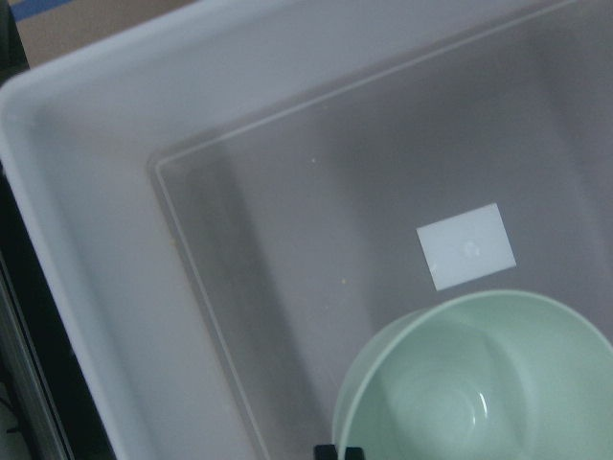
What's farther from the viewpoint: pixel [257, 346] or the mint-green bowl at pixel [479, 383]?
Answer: Probably pixel [257, 346].
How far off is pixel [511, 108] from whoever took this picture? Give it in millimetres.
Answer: Roughly 238 millimeters.
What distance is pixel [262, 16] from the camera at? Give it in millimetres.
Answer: Its depth is about 192 millimeters.
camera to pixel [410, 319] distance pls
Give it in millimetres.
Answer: Roughly 185 millimeters.
